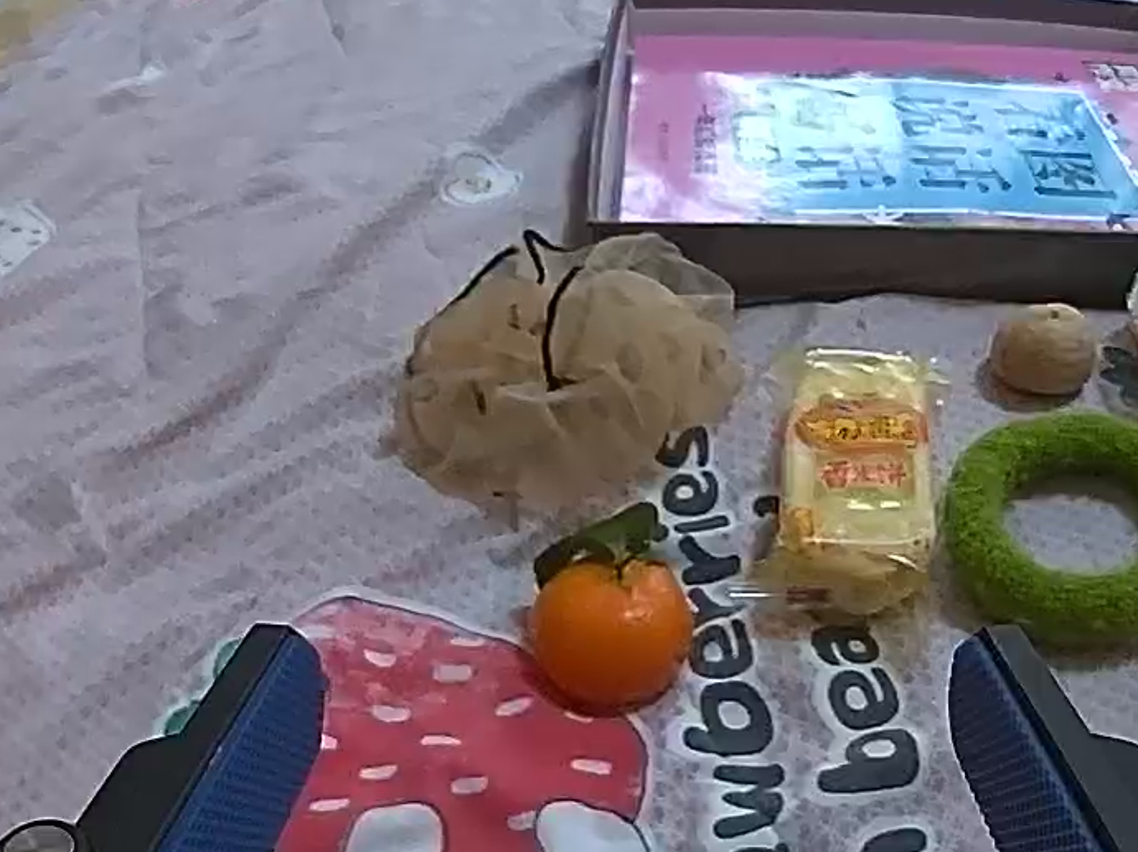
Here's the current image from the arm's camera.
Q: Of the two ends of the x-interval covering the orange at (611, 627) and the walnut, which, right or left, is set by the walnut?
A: right
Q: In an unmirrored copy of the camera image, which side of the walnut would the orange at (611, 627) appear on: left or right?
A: left
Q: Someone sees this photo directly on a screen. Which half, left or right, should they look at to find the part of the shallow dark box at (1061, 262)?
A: right
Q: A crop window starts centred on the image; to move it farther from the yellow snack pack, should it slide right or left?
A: left
